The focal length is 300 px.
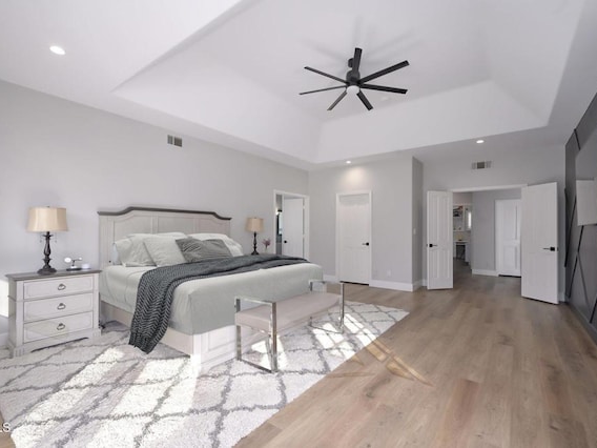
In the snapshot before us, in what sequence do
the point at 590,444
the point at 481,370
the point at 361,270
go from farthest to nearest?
the point at 361,270
the point at 481,370
the point at 590,444

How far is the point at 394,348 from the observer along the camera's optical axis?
3025mm

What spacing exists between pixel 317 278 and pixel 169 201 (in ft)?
8.31

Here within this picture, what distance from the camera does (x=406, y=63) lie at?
2997mm

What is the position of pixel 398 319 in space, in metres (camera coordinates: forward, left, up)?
(3.99, -1.33, -1.26)

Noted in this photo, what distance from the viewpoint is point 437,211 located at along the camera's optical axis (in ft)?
20.0

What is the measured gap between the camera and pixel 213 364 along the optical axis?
2597mm

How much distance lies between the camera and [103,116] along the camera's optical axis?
153 inches

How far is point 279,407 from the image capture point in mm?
2027

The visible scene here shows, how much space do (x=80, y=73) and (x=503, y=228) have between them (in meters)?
8.84

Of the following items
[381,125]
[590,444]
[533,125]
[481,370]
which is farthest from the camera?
[381,125]

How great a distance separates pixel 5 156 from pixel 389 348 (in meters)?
4.42

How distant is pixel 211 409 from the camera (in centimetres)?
200

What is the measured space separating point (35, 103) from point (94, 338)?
2.65m

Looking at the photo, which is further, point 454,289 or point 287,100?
point 454,289

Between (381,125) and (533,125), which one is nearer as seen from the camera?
(533,125)

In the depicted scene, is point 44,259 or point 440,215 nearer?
point 44,259

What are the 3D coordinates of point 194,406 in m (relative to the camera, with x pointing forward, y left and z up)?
(2.03, 0.69, -1.22)

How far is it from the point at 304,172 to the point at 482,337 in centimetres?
499

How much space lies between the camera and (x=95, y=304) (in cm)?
329

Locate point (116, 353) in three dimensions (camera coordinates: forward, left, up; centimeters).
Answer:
(290, 173, -123)

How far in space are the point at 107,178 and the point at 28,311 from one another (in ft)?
5.78

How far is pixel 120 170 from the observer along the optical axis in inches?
159
